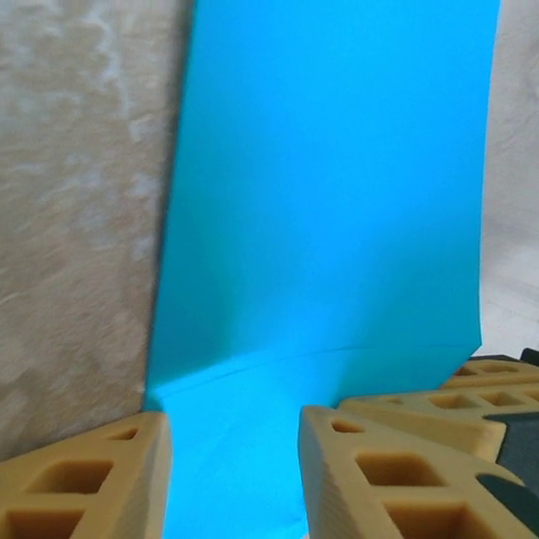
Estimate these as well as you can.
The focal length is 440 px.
[request] Find the offset of the blue paper seen at (319, 280) from the fingertip point, expressed in the gripper frame. Answer in a sentence.
[reply] Along the gripper's own axes, the blue paper seen at (319, 280) is offset from the fingertips by 21 millimeters right, 23 millimeters up and 24 millimeters forward.
